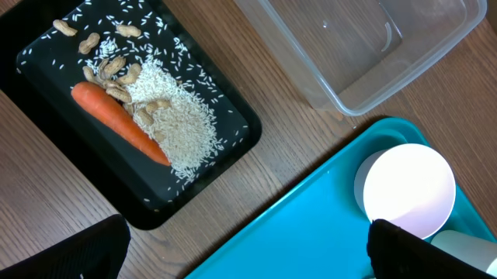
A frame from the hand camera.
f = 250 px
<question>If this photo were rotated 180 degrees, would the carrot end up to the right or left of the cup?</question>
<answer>Right</answer>
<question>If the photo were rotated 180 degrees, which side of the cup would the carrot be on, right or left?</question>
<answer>Right</answer>
